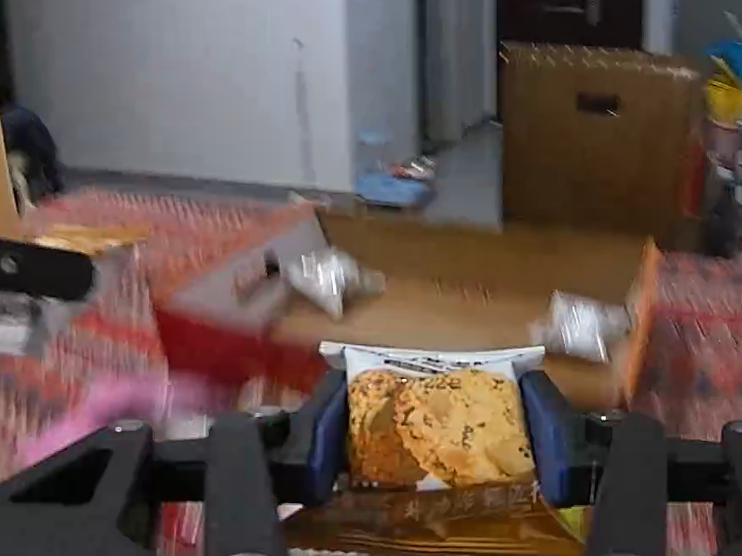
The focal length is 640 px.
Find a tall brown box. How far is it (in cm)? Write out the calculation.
Position in the image: (598, 127)
Endpoints: (504, 139), (701, 153)
Size in the image = sqrt((701 - 504)^2 + (153 - 139)^2) = 197 px
True size: about 39.0 cm
Depth = focal length * true size / size in the image = 640 * 39.0 / 197 = 126.7 cm
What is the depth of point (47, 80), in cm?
358.0
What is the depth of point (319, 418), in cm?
11.1
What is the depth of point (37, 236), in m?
0.731
